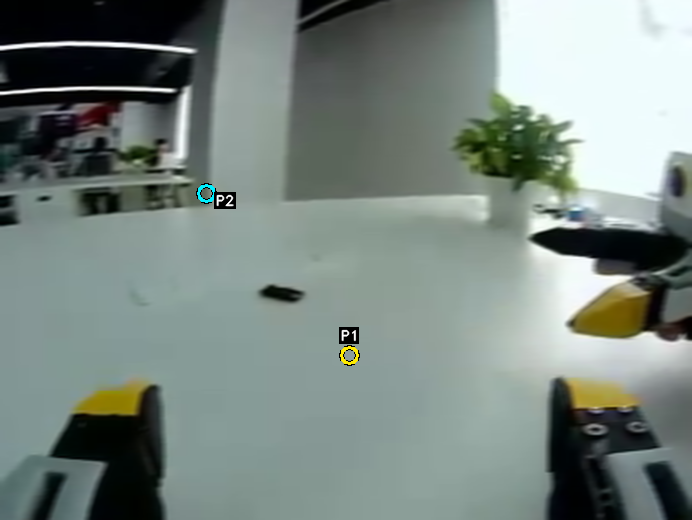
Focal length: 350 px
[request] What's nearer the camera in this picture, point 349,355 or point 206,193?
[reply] Point 349,355.
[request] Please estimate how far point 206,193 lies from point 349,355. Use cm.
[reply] Around 239.7 centimeters.
